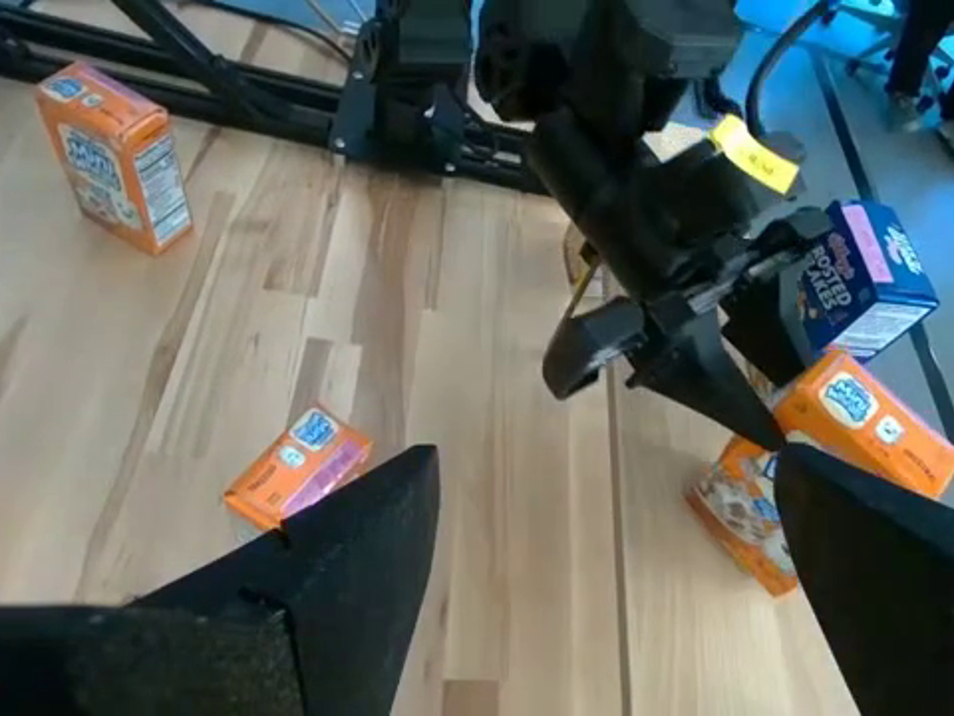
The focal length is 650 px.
the blue box at (x=867, y=295) lateral position vs fingertips:
Right 15.5 centimeters.
the orange cereal box at (x=835, y=406) lateral position vs fingertips:
Right 11.0 centimeters.
